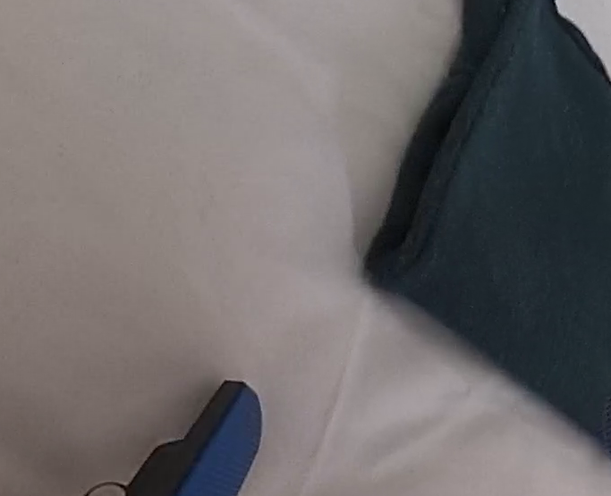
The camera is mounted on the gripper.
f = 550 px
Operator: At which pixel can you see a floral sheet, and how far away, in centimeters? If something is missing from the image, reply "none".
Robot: none
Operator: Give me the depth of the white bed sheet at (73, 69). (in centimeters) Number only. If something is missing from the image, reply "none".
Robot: 11.3
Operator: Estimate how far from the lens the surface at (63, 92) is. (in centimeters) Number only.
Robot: 11.0
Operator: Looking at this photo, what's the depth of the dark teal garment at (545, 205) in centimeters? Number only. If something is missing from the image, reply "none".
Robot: 19.9
